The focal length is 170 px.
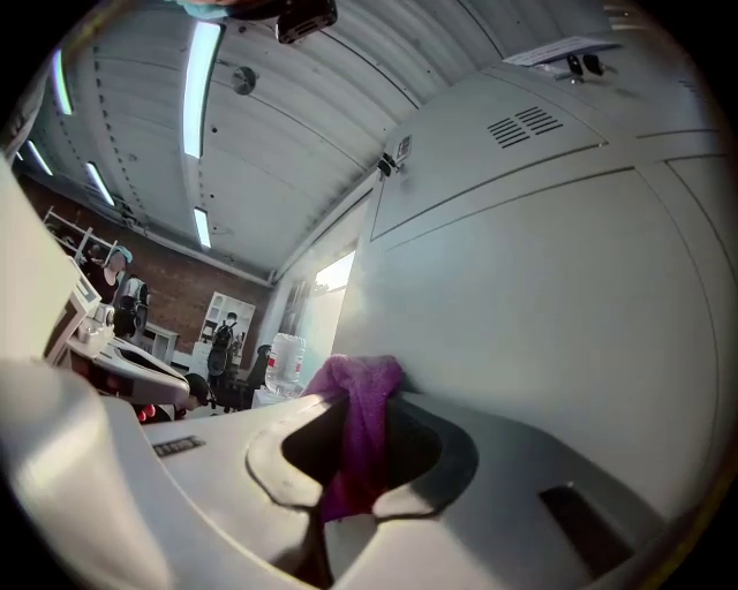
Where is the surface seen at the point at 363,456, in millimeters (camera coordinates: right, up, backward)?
(-3, -93, -82)

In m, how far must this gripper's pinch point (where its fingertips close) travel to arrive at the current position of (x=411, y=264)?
0.104

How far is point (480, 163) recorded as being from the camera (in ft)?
0.399

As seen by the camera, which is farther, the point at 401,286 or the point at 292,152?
the point at 292,152

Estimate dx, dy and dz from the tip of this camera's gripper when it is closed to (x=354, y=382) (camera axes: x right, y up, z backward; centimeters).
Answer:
(-0.1, 0.6, 1.2)

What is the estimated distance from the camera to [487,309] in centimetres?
8.8

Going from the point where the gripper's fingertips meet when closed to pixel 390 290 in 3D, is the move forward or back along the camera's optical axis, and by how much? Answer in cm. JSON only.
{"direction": "forward", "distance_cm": 5.1}

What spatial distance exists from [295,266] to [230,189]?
1.656m

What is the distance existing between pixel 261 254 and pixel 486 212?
395.1 cm

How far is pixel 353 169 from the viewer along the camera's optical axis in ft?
4.845

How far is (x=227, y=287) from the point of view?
131.38 inches

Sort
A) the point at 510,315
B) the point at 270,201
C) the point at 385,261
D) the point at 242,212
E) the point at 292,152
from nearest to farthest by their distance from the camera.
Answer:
the point at 510,315 → the point at 385,261 → the point at 292,152 → the point at 270,201 → the point at 242,212

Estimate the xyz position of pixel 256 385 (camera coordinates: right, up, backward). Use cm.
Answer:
(-130.7, -100.2, -170.4)

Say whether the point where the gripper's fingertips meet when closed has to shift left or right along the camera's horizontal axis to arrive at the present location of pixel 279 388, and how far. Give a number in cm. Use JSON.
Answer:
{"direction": "left", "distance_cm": 62.8}

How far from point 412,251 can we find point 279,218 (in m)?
2.686

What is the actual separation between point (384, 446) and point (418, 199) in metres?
0.222

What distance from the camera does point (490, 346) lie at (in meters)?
0.079

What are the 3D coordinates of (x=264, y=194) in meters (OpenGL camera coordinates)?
(-1.299, 1.318, -1.788)

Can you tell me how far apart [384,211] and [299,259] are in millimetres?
2935

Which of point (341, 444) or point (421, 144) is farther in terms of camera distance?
point (421, 144)

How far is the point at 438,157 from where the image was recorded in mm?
174

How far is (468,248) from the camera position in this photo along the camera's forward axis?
11.0 cm

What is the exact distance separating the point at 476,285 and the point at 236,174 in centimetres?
258.6

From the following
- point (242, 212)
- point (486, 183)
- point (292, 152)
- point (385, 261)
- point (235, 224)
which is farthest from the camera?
point (235, 224)

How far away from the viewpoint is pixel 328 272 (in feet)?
8.170

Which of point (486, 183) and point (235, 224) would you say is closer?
point (486, 183)

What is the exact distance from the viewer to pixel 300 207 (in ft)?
6.598
